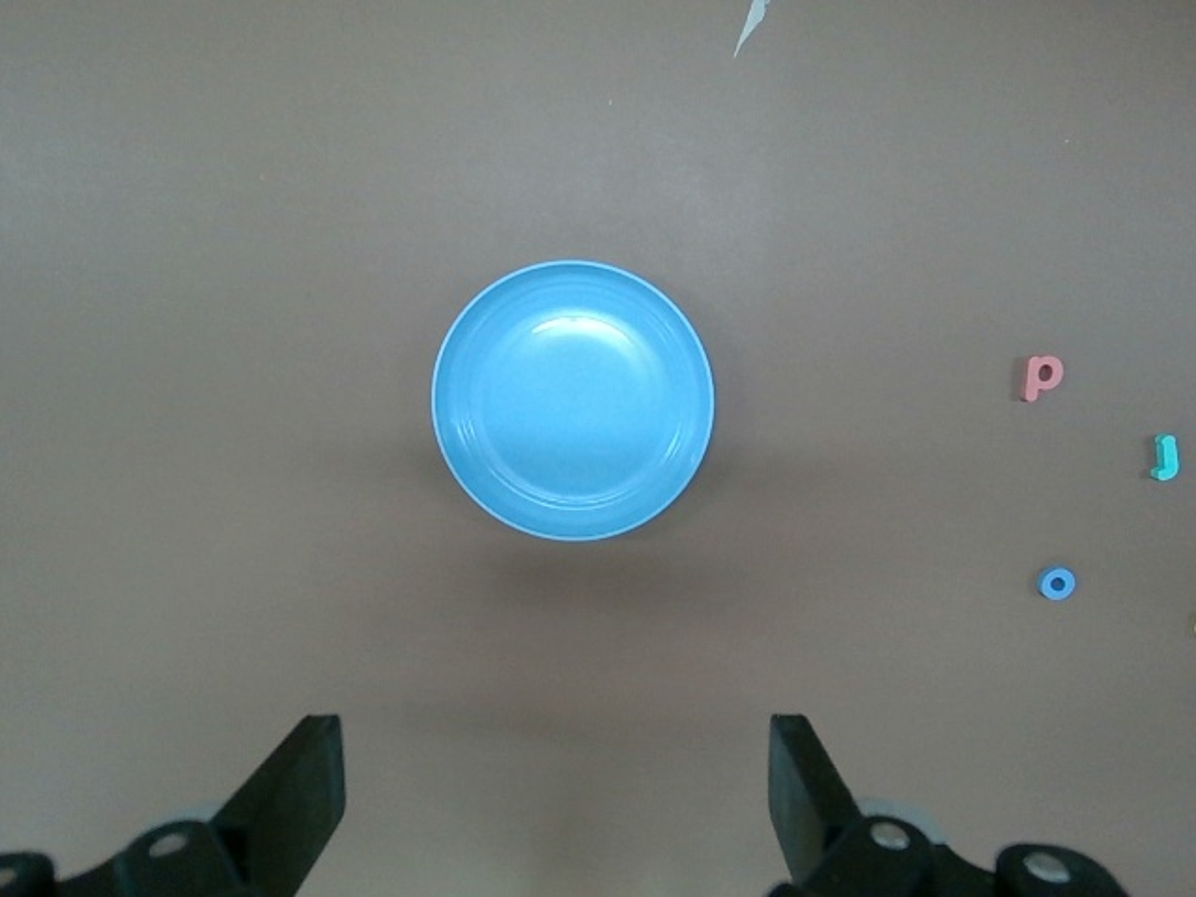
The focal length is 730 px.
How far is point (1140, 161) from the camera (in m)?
0.487
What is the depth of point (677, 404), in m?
0.519
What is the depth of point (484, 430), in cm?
52.8
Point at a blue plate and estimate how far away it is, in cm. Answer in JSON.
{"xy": [570, 400], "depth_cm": 52.5}
